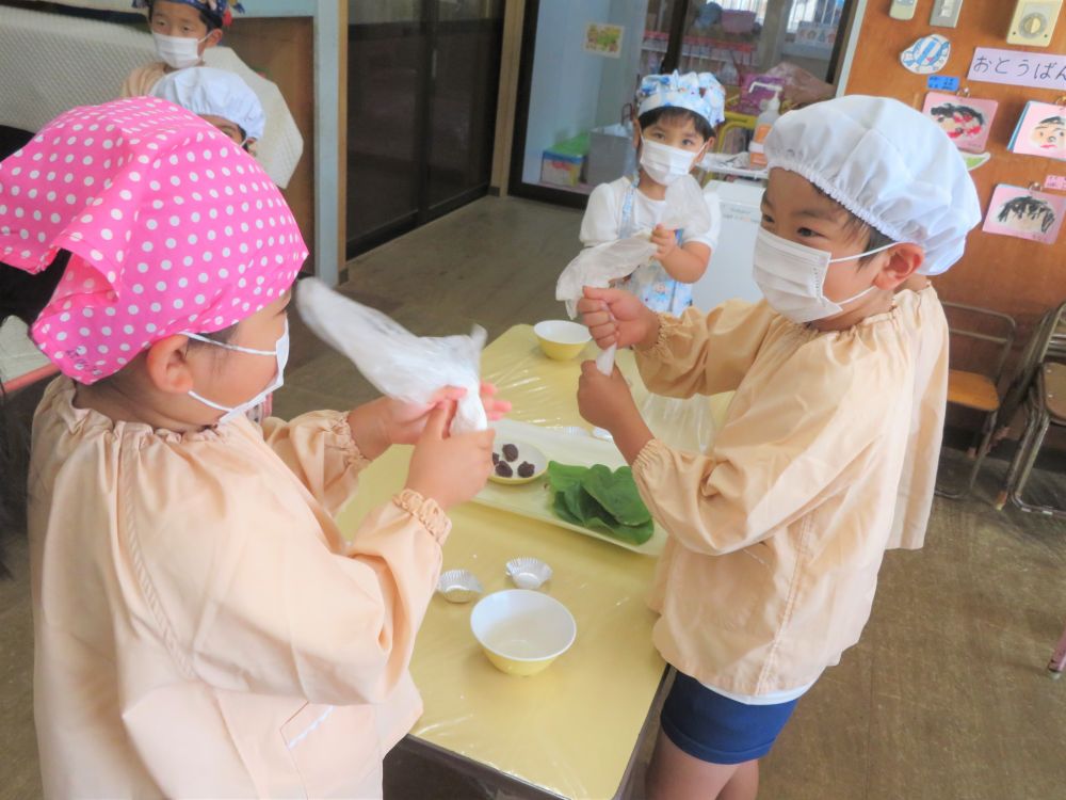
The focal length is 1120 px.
* **the white plastic bag near column 630, row 252 distance from lens (m):** 1.69
* **3D distance between the white plastic bag near column 630, row 252 and the yellow bowl near column 522, row 630 (m):** 0.63
* **closer to viewer the white plate near column 539, row 490 vs point column 315, row 441:** point column 315, row 441
* **the white plate near column 539, row 490 ↔ the beige smock near column 774, row 490 distance (m):** 0.47
* **foreground pick, the yellow bowl near column 522, row 630 vs point column 179, row 630:** point column 179, row 630
* **camera depth of point column 903, row 255 (m):** 1.24
* **the beige smock near column 774, row 490 distance to camera (m):** 1.17
* **lens-to-white face mask near column 798, row 277 distance (m):** 1.25
